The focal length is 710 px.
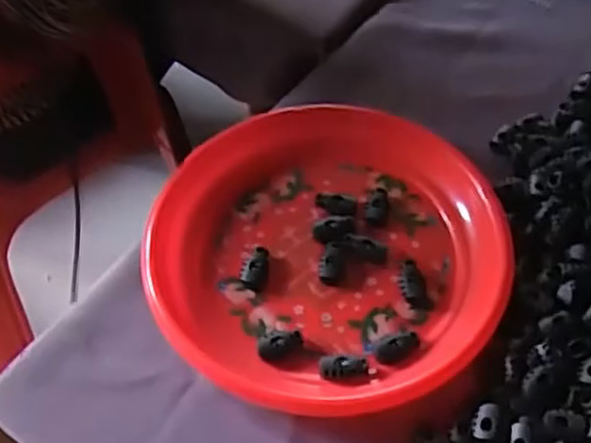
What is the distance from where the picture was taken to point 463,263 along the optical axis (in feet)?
1.538

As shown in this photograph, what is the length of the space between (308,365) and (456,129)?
225 millimetres

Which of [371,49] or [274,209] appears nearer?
[274,209]

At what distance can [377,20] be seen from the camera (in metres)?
0.618

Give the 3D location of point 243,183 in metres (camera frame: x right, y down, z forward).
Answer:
(-0.038, -0.028, 0.510)

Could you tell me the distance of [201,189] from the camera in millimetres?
495

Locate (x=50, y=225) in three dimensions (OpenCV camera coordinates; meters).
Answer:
(-0.408, 0.007, 1.173)

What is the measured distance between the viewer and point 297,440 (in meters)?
0.408

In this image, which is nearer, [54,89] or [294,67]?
[294,67]

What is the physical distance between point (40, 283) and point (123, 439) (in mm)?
850

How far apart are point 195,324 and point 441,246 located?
17.2 centimetres

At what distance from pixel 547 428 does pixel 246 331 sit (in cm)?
18.5

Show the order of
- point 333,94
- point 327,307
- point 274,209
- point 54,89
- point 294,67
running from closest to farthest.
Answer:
point 327,307, point 274,209, point 333,94, point 294,67, point 54,89

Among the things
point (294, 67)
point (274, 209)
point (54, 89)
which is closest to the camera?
point (274, 209)

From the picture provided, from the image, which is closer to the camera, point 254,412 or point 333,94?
point 254,412

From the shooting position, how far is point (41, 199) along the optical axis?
805 millimetres

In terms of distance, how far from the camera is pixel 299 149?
524mm

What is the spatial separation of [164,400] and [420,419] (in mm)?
152

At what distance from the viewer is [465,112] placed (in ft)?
1.815

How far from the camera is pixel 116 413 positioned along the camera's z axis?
0.414 m

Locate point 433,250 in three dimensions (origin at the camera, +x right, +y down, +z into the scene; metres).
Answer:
(0.093, 0.019, 0.477)

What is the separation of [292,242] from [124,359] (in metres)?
0.133

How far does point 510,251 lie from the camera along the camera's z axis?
1.480ft
